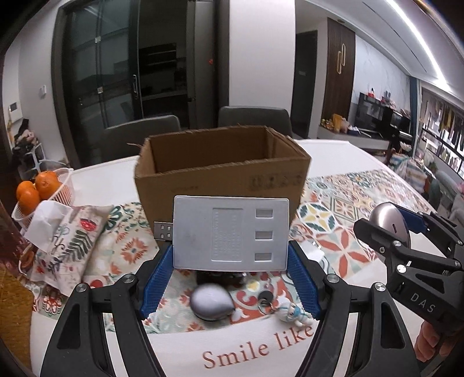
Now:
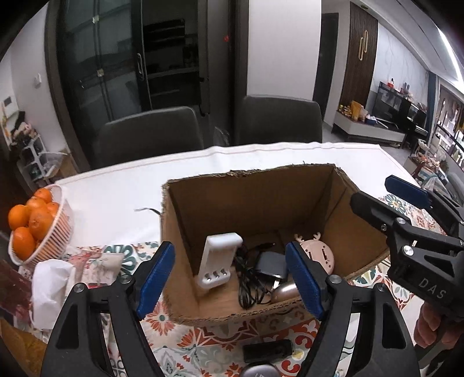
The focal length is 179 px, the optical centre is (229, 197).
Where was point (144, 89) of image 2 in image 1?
[138, 107]
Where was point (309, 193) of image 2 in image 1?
[253, 152]
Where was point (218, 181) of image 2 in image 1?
[181, 137]
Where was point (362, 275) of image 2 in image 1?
[318, 223]
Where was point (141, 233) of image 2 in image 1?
[129, 197]
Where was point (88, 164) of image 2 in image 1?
hidden
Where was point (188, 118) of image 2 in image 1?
[172, 123]
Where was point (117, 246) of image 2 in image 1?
[109, 207]
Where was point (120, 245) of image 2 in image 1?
[111, 206]
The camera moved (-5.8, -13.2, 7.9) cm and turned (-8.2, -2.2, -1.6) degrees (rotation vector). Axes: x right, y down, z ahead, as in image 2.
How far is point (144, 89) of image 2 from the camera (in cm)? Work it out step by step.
Same point in image 1: (138, 107)
Lens distortion: too large to triangulate
Estimated depth ≈ 102.1 cm
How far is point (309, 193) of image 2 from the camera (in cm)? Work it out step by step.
Same point in image 1: (253, 152)
Lens distortion: too large to triangulate
Estimated depth ≈ 25.2 cm
